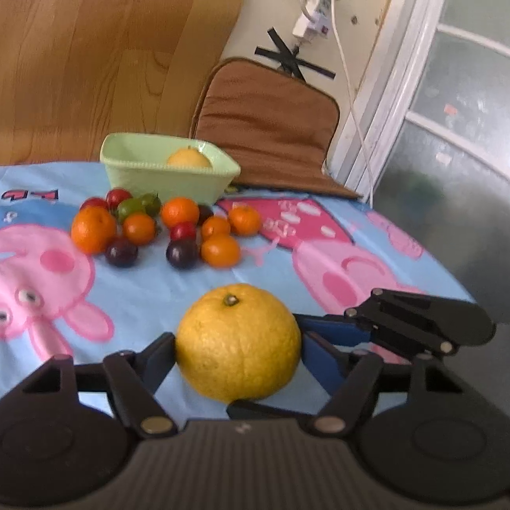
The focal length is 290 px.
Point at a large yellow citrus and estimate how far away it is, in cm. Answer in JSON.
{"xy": [237, 341], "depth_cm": 12.8}
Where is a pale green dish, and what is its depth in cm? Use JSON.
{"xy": [142, 172], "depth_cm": 29.1}
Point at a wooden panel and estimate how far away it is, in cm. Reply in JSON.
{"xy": [59, 79], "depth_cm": 32.2}
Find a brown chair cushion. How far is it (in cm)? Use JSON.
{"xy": [267, 117], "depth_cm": 55.3}
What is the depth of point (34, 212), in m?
0.25
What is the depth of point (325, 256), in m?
0.34
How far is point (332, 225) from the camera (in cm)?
42.8
